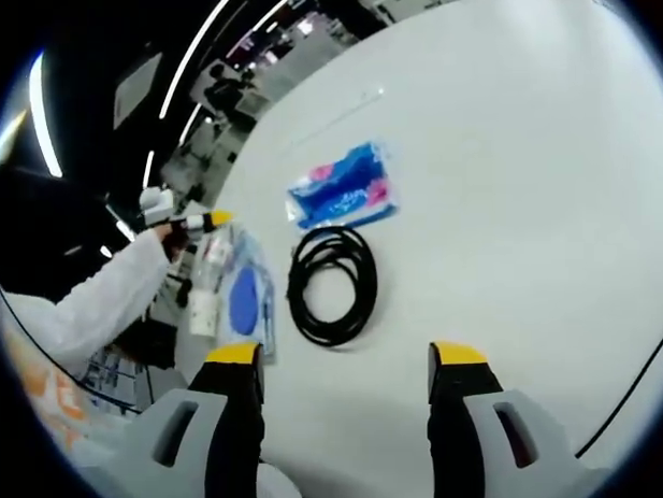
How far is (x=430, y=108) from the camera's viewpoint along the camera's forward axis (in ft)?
0.730

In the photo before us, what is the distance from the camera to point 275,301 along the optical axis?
0.276m

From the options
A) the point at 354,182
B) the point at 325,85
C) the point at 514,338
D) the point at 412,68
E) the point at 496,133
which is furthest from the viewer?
the point at 325,85

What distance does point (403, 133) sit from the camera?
0.238 meters

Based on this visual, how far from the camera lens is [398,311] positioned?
16.6 cm

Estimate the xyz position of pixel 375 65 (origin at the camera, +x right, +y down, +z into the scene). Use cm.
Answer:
(9.6, -41.9, 38.7)

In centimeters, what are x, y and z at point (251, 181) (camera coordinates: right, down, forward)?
(-21.1, -17.7, 55.6)

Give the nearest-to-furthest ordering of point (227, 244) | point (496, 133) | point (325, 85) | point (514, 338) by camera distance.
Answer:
1. point (514, 338)
2. point (496, 133)
3. point (227, 244)
4. point (325, 85)

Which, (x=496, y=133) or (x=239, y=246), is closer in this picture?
(x=496, y=133)

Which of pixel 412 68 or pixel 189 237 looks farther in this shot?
pixel 189 237

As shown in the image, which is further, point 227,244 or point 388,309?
point 227,244

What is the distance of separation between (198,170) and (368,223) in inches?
190.90

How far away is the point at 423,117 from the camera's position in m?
0.224

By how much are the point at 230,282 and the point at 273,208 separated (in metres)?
0.153

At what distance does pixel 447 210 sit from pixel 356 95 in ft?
1.114

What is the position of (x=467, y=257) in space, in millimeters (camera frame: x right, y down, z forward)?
(97, 7, 142)

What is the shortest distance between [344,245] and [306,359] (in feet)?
0.392

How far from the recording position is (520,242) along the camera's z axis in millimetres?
116

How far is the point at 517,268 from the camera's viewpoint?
11.3cm

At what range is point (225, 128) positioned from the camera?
3.410m

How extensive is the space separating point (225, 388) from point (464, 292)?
0.149m

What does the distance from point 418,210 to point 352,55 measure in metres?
0.695

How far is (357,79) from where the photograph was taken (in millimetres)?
410
